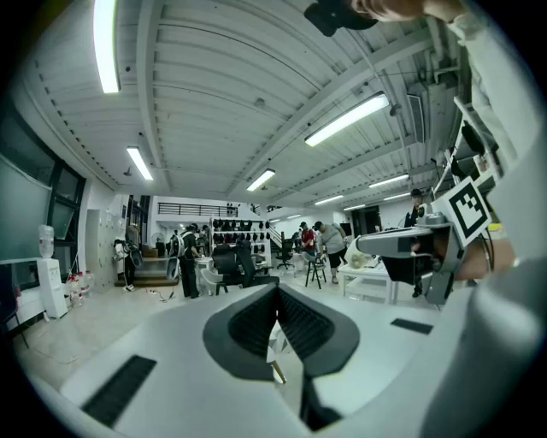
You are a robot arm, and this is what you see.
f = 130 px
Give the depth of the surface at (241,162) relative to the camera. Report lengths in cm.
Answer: 270.7
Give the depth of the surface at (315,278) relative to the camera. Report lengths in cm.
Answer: 324.9
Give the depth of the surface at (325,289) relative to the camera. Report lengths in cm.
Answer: 258.0
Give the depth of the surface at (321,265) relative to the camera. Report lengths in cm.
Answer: 272.6
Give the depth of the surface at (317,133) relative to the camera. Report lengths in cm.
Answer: 150.0
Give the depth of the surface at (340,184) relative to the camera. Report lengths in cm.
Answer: 405.5
